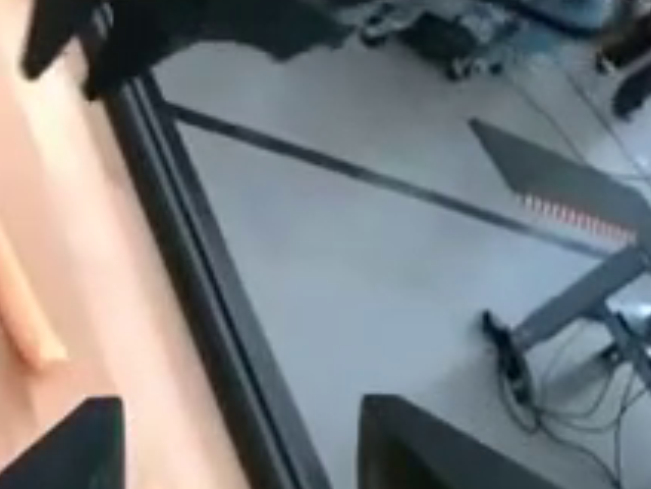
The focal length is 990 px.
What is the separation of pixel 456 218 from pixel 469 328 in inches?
23.19

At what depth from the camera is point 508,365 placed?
2917 millimetres

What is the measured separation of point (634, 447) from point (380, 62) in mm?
1647

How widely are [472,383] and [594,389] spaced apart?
1.956 feet

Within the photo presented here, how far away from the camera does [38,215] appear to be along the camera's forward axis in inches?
19.16

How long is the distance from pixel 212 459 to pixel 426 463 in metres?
0.39

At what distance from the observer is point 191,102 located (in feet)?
8.55

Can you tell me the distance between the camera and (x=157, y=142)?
0.58 meters

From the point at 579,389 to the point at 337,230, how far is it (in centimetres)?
90.0

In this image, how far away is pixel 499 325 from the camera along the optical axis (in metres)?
3.01

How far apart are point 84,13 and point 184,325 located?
0.609 ft

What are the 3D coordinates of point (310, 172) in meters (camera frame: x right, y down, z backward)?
(-0.056, -0.204, -2.860)

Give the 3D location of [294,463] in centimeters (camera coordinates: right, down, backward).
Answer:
(-1.6, 10.5, -47.7)

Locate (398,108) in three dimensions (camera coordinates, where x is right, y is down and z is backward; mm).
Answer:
(239, -482, -3632)

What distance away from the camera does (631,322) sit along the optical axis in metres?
3.10

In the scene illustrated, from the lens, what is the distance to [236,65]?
2.98 m

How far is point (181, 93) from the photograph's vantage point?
262.0 cm

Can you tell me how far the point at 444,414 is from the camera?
2492 millimetres
